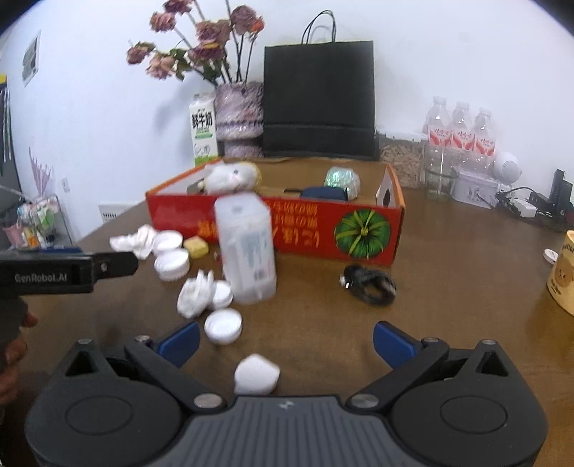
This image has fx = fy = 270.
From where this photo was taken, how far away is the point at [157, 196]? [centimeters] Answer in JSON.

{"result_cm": 31.8}

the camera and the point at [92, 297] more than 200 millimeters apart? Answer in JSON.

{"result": true}

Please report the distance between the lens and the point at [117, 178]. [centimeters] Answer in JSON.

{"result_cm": 96.7}

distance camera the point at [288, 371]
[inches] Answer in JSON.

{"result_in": 7.0}

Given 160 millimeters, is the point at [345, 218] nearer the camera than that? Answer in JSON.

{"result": false}

